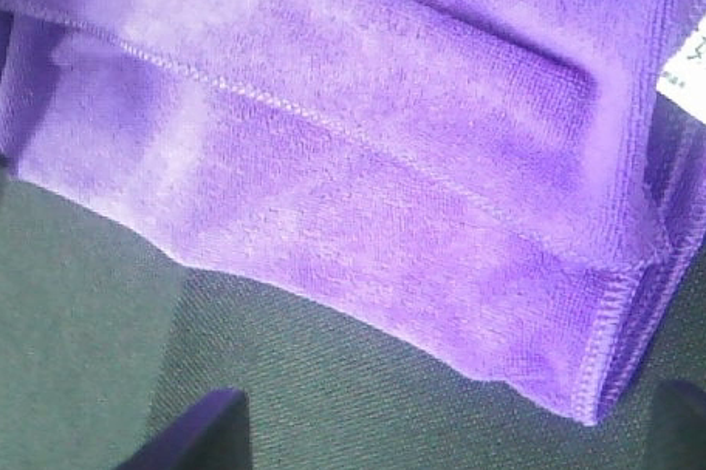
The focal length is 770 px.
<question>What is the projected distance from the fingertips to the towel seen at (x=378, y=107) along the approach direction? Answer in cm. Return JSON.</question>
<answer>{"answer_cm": 11.5}</answer>
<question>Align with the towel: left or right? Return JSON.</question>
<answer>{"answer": "left"}</answer>
